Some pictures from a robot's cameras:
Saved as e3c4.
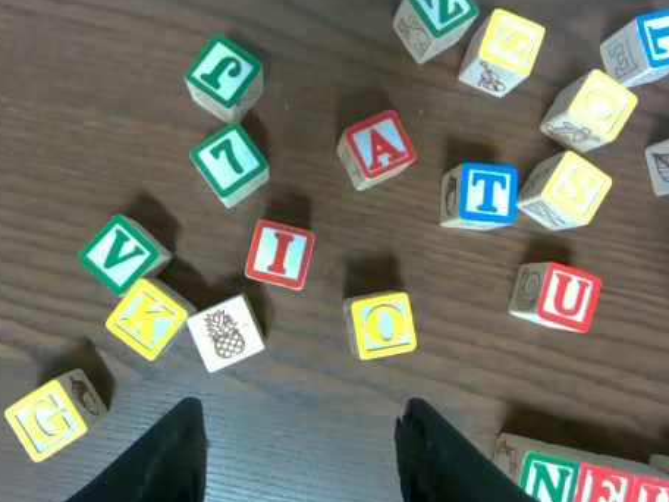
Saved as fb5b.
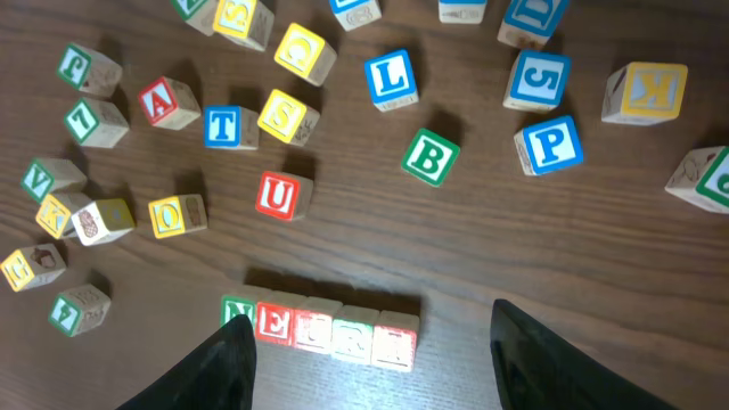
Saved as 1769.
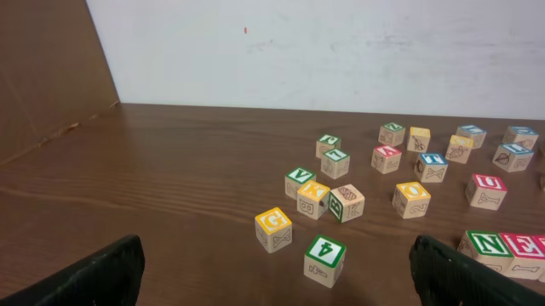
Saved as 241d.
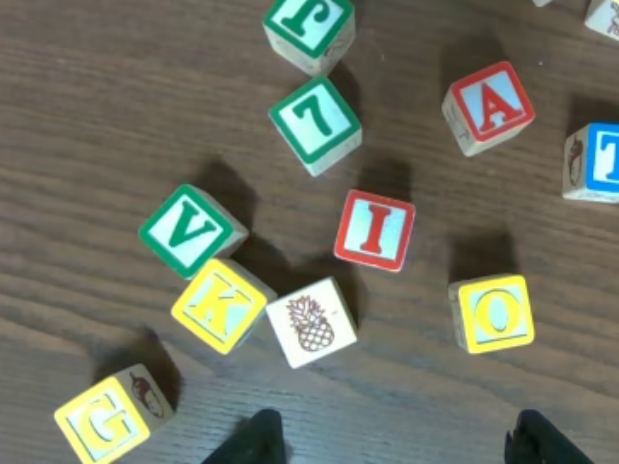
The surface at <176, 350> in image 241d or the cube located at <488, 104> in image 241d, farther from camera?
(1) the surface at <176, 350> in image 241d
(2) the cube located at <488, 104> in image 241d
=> 1
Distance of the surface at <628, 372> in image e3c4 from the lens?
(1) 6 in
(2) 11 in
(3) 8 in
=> 2
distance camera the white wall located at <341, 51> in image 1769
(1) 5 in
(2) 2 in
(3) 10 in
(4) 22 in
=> 4
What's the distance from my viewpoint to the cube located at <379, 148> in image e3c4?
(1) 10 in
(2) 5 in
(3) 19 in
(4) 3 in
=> 1
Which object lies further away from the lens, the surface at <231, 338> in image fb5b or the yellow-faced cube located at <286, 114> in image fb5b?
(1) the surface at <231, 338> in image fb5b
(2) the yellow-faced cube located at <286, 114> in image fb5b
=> 2
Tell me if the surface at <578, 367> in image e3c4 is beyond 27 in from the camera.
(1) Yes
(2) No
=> 2
